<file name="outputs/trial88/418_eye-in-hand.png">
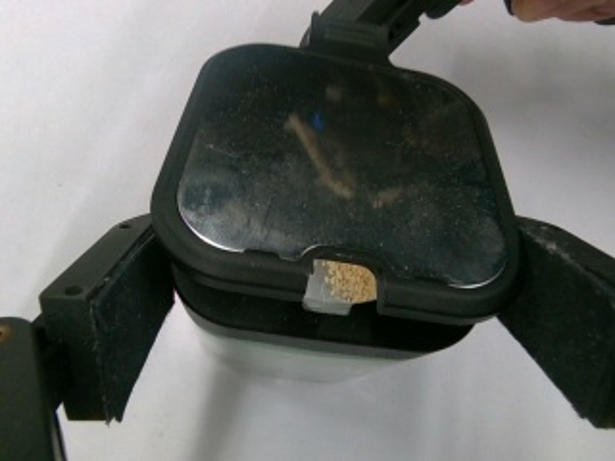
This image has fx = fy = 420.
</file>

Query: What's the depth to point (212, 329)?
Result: 0.080 m.
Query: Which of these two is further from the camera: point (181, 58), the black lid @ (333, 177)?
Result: Point (181, 58).
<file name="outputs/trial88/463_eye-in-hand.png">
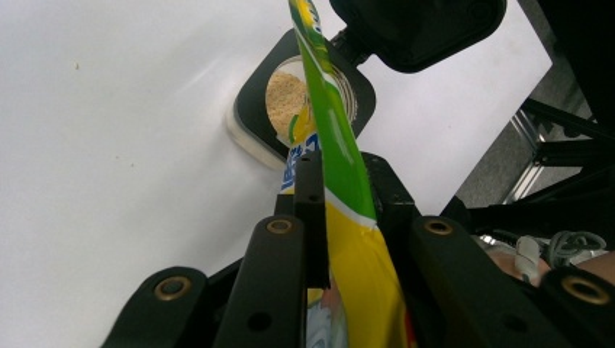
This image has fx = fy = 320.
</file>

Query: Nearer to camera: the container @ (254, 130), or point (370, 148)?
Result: The container @ (254, 130).
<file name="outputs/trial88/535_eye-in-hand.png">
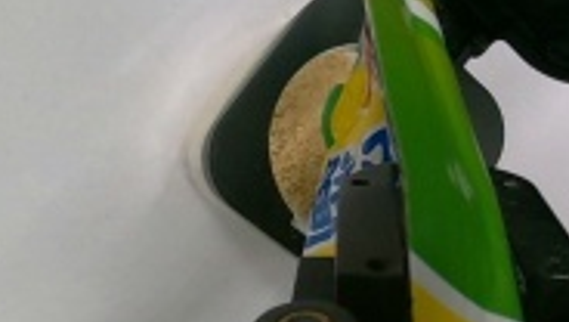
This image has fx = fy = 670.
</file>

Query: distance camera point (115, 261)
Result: 0.255 m.
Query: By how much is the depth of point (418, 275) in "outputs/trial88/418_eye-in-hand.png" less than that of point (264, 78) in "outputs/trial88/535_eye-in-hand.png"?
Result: 0.111 m.
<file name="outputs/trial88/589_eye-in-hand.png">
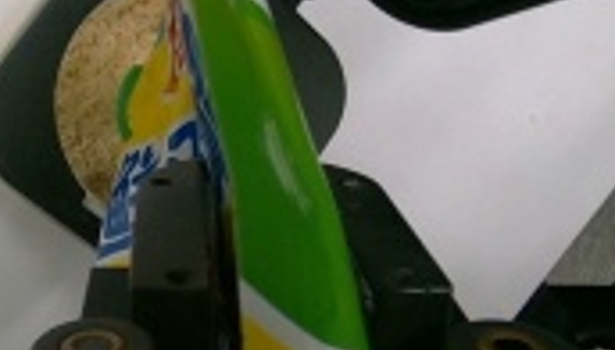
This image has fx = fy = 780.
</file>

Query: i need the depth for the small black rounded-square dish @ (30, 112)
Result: 0.160 m.
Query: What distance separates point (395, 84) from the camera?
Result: 0.306 m.
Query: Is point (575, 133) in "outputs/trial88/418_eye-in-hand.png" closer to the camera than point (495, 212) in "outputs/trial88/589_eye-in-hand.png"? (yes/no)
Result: Yes.
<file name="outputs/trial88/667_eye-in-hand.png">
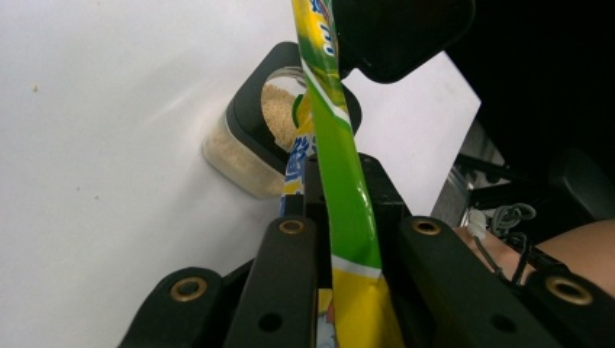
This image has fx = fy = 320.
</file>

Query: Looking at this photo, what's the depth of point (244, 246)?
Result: 0.237 m.
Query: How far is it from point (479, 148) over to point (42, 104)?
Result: 1.714 m.
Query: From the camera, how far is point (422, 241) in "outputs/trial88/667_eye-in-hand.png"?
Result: 0.068 m.
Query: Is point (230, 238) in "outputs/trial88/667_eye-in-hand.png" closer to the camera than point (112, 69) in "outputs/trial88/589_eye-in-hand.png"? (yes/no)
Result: No.
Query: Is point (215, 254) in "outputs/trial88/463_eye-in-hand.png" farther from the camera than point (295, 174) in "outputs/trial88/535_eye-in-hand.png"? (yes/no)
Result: Yes.
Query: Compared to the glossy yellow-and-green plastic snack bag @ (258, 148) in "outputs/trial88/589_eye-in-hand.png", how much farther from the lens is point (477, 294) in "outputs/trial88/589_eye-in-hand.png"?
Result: 0.250 m.
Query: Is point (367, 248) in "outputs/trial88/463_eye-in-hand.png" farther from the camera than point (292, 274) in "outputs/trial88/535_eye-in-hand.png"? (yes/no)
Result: No.
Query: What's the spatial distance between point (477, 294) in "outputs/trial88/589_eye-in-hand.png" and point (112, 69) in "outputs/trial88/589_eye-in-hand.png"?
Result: 0.213 m.
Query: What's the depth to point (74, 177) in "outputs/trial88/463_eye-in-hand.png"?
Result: 0.216 m.
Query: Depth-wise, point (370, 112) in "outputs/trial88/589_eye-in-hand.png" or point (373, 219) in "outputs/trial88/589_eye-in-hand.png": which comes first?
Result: Point (373, 219) in "outputs/trial88/589_eye-in-hand.png".
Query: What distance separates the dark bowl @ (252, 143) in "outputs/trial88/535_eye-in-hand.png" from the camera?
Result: 0.184 m.
